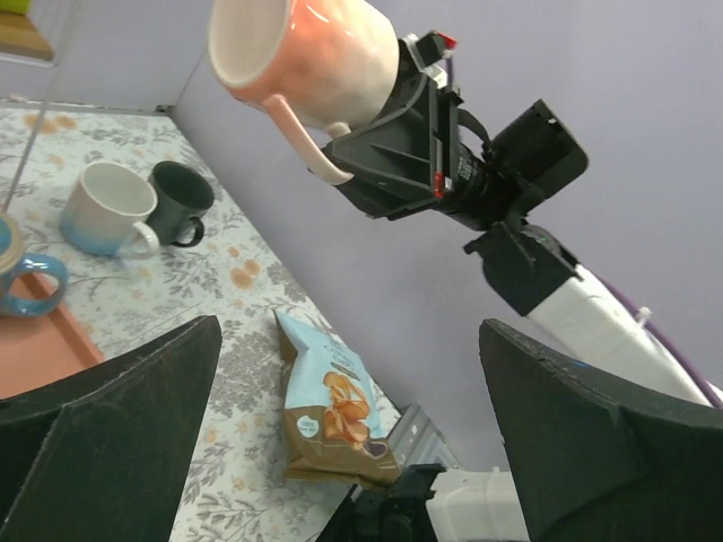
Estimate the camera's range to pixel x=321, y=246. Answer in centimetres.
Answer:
roughly 81 cm
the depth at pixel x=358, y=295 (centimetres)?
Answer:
roughly 81 cm
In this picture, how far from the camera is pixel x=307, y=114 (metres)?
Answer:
roughly 0.27 m
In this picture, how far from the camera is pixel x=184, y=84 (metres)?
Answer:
roughly 0.85 m
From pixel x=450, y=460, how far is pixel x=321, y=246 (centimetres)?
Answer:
roughly 45 cm
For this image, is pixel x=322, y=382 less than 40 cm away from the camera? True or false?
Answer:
false
